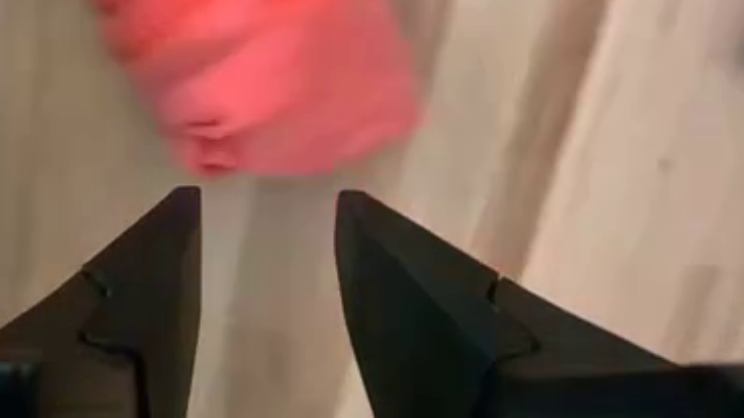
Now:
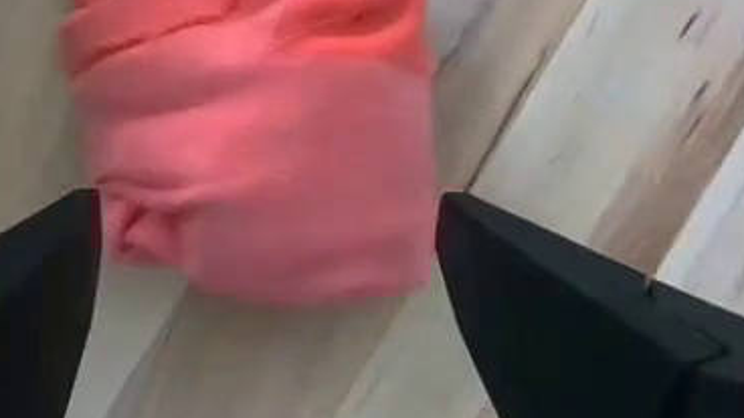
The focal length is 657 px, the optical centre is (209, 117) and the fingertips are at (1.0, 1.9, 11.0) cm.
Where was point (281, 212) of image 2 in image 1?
[304, 112]
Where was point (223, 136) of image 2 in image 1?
[246, 75]
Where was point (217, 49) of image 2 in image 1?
[219, 16]
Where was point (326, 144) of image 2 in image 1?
[321, 56]
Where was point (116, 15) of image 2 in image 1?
[138, 14]
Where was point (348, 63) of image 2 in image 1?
out of view
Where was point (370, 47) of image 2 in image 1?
out of view
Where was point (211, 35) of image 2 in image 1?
[211, 7]
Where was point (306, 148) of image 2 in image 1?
[309, 64]
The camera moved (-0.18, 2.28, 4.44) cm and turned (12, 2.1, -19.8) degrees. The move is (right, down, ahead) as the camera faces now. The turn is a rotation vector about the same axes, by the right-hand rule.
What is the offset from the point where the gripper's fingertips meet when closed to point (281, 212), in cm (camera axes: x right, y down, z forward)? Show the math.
Same point in image 1: (304, 112)
Lens distortion: small
With the camera's turn undone = (304, 112) rotated by (-12, -2.1, 19.8) degrees = (254, 278)
Parallax in y = 278 - 212 = 66 px
Pixels from centre = 278 - 117 = 161 px
Depth = (focal length * move down - pixels from centre * move ahead) / parallax = (657 * 2.28 - 161 * 4.44) / 66 = (1497.96 - 714.84) / 66 = 783.12 / 66 = 11.9 cm
Right of the camera = (x - centre x) * depth / focal length = (281 - 209) * 11.9 / 657 = 1.3 cm
Down from the camera = (y - centre y) * depth / focal length = (212 - 117) * 11.9 / 657 = 1.7 cm
Offset = (right, down, depth) - fingertips = (1.3, 1.7, 11.9) - (1.0, 1.9, 11.0) = (0.3, -0.2, 0.9) cm
Would closing now pinch that exact spot? maybe
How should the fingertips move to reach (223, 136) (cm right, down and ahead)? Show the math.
Same point in image 1: (246, 75)
Lens distortion: small
With the camera's turn undone = (246, 75) rotated by (-12, -2.1, 19.8) degrees = (211, 222)
Parallax in y = 222 - 136 = 86 px
Pixels from centre = 222 - 117 = 105 px
Depth = (focal length * move down - pixels from centre * move ahead) / parallax = (657 * 2.28 - 105 * 4.44) / 86 = (1497.96 - 466.2) / 86 = 1031.76 / 86 = 12.0 cm
Right of the camera = (x - centre x) * depth / focal length = (223 - 209) * 12.0 / 657 = 0.3 cm
Down from the camera = (y - centre y) * depth / focal length = (136 - 117) * 12.0 / 657 = 0.3 cm
Offset = (right, down, depth) - fingertips = (0.3, 0.3, 12.0) - (1.0, 1.9, 11.0) = (-0.7, -1.6, 1.0) cm
Would closing now pinch that exact spot? no
